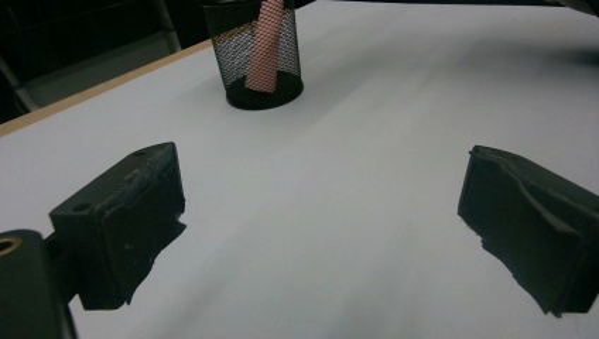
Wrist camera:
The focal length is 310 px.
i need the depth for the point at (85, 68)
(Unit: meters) 1.453
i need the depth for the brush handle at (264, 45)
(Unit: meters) 0.271
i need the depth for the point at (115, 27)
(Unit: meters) 1.523
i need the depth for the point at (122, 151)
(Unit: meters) 0.270
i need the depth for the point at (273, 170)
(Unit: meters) 0.229
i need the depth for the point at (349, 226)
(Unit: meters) 0.181
